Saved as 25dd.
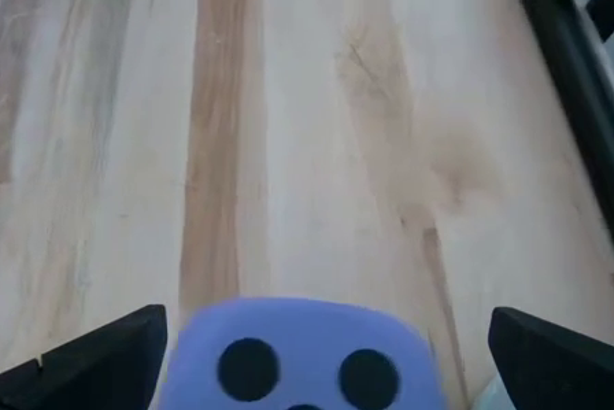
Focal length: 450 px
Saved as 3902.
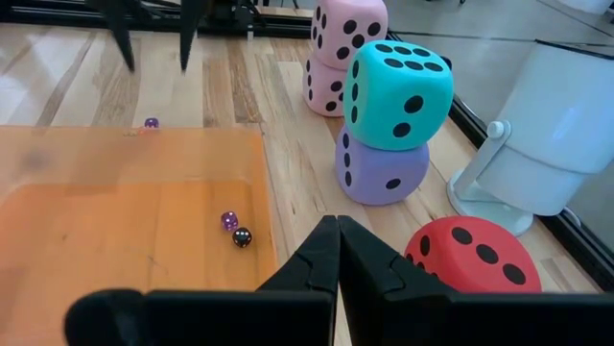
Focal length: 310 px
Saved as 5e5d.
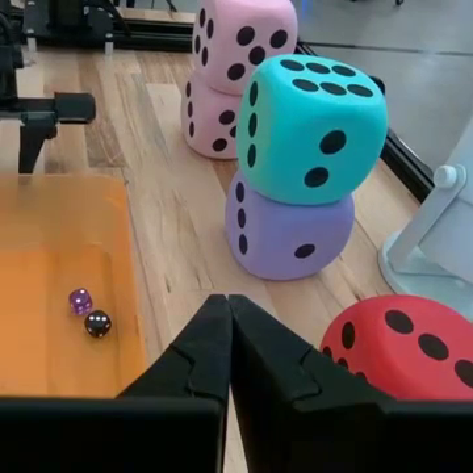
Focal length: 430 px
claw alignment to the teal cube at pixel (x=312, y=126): 0.065 m to the right; 0.028 m up
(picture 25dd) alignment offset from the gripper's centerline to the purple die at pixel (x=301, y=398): 0.007 m to the left; 0.024 m down
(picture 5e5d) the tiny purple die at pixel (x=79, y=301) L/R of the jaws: left
